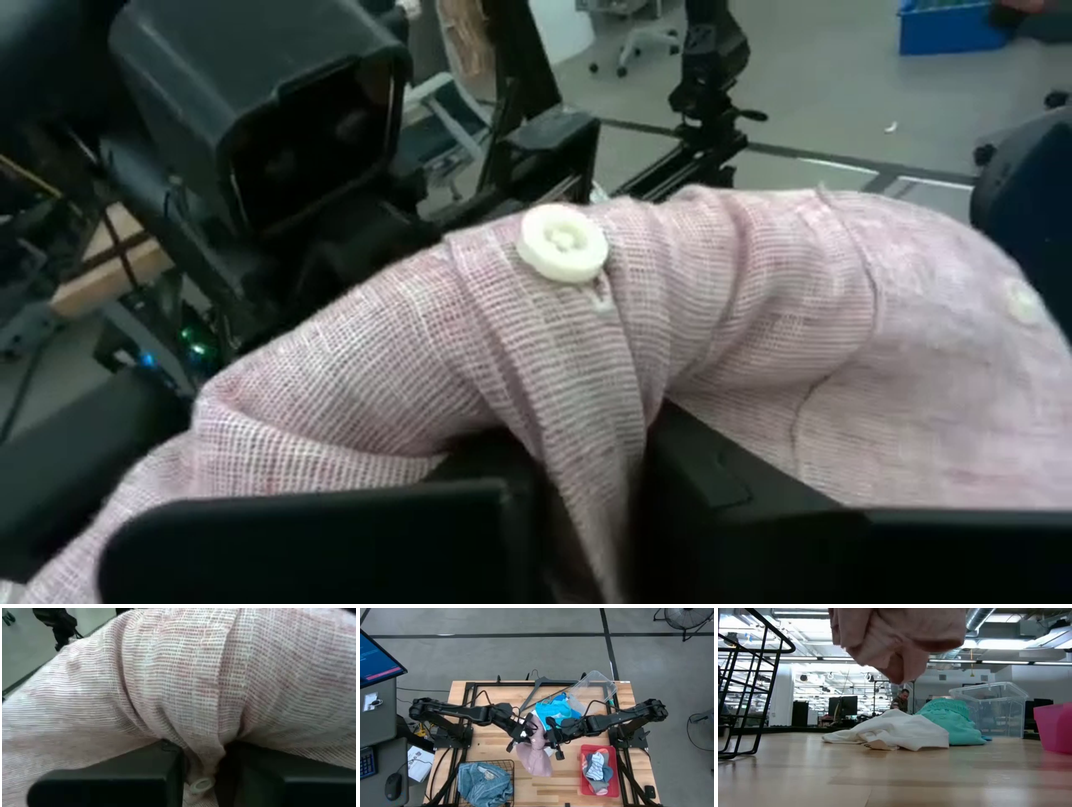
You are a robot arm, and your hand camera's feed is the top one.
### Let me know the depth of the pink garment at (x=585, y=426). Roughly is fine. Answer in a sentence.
Measured from the camera, the pink garment at (x=585, y=426) is 7 centimeters away.

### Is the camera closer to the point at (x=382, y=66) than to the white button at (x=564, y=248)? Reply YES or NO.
NO.

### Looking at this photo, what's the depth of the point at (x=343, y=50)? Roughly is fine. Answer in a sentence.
The range from the camera to the point at (x=343, y=50) is 15 centimeters.

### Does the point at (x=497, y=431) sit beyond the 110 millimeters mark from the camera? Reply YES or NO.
NO.

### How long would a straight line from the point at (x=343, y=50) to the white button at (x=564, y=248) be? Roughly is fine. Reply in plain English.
Straight-line distance, the point at (x=343, y=50) to the white button at (x=564, y=248): 11 centimeters.

